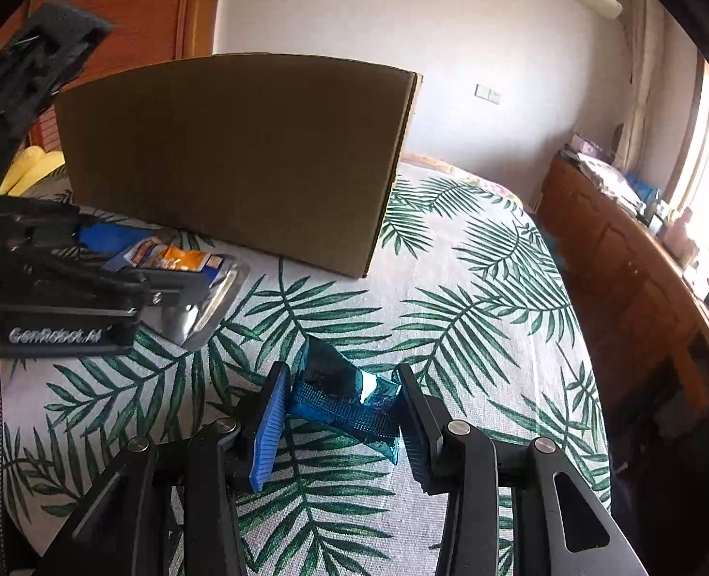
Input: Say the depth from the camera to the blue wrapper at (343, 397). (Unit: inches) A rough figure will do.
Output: 4 in
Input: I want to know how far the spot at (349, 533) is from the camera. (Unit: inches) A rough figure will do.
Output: 3 in
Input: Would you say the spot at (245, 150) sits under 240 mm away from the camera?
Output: yes
